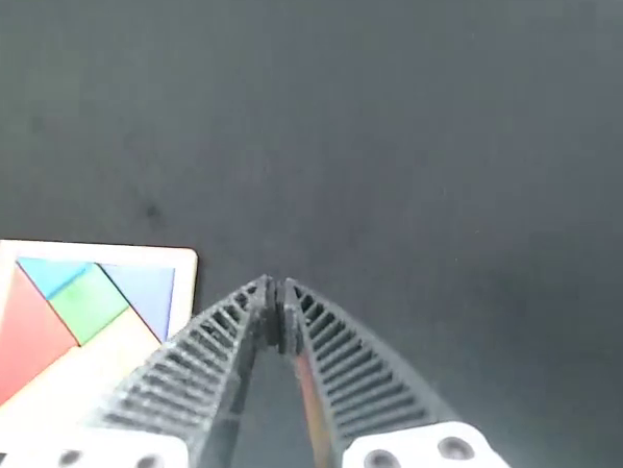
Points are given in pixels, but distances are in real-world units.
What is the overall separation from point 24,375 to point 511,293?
0.293m

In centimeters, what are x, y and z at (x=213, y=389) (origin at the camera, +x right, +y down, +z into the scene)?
(-1.8, 2.9, 8.9)

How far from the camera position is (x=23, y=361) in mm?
273

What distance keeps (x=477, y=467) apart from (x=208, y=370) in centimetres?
5.0

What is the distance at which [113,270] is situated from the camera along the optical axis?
292 millimetres

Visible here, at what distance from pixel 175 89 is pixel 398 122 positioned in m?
0.159

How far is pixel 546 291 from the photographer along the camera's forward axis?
29.9 cm

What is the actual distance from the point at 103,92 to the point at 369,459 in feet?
1.080

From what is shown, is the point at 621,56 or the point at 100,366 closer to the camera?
the point at 100,366

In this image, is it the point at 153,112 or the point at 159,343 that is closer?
the point at 159,343

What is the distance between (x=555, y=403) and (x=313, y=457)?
0.473 ft

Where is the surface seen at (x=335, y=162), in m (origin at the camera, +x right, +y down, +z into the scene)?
(0.017, -0.049, 0.320)

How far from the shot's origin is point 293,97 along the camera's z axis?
0.334 metres

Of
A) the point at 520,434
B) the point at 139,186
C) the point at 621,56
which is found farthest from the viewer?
the point at 621,56

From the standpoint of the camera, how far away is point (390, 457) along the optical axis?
0.248 feet

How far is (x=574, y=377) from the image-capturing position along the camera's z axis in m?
0.285

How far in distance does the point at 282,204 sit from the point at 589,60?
0.253 metres

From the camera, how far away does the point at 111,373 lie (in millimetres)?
274

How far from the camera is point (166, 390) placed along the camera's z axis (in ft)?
0.288

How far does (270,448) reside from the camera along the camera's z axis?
26.8 centimetres

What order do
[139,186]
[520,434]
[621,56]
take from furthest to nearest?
[621,56]
[139,186]
[520,434]

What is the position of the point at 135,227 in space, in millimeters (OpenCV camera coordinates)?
(-113, -4, 303)

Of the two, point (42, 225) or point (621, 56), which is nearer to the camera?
point (42, 225)
